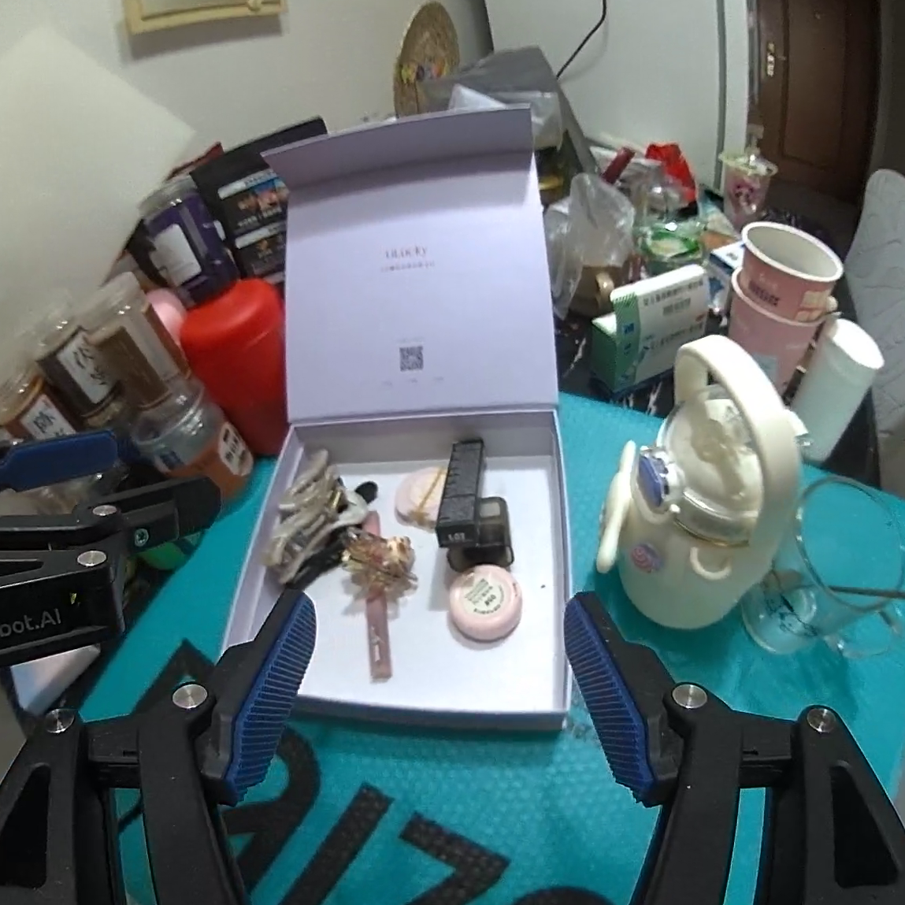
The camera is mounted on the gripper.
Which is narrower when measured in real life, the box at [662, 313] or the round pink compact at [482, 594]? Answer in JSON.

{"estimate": "round pink compact"}

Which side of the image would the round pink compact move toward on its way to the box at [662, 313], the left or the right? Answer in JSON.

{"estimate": "right"}

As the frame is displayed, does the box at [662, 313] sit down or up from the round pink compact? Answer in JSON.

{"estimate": "up"}

